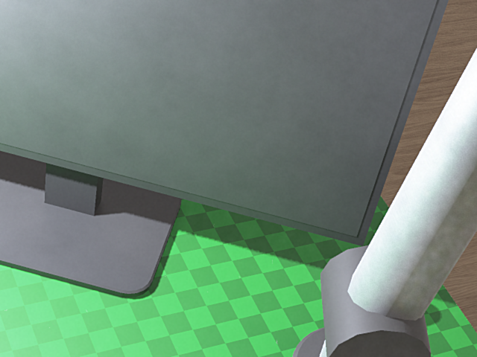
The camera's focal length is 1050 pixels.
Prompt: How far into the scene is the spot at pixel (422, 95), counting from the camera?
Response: Roughly 244.1 cm from the viewpoint.

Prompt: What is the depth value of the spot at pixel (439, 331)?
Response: It's roughly 109.2 cm from the lens.

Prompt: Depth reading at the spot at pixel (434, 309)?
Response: The spot at pixel (434, 309) sits about 111.3 cm away.

